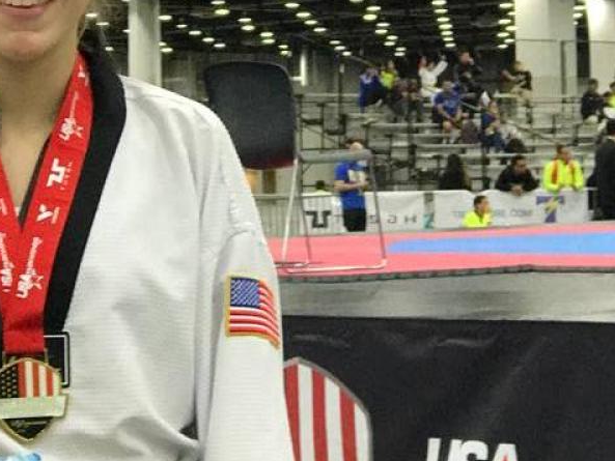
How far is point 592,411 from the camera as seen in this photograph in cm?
400

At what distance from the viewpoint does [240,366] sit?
160 cm

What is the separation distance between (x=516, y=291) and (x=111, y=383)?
5.00 metres

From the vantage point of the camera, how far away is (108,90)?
166cm

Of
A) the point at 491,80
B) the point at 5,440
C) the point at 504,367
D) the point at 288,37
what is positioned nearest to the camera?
the point at 5,440

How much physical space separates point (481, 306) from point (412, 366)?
106 centimetres

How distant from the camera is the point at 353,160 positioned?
797 centimetres

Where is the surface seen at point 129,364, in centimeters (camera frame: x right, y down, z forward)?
(-16, 12, 155)

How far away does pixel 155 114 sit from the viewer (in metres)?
1.68

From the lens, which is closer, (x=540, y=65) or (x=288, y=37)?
(x=540, y=65)

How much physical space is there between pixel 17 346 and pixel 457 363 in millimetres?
2860

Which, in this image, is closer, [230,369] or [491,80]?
[230,369]

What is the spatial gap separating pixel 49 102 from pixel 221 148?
0.17 metres

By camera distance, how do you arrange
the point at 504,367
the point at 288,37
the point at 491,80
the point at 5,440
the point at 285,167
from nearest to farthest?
1. the point at 5,440
2. the point at 504,367
3. the point at 285,167
4. the point at 491,80
5. the point at 288,37

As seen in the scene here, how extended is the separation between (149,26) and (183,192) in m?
27.2

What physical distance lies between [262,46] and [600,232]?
117 feet

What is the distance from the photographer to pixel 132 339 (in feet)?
5.12

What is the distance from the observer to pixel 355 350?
4.52 metres

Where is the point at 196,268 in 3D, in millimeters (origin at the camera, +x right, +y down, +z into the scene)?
(-103, 36, 1618)

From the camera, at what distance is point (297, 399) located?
183 inches

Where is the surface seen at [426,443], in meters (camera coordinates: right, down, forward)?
(0.30, 0.53, 4.36)

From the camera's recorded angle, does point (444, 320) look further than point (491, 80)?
No

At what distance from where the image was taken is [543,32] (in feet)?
89.1
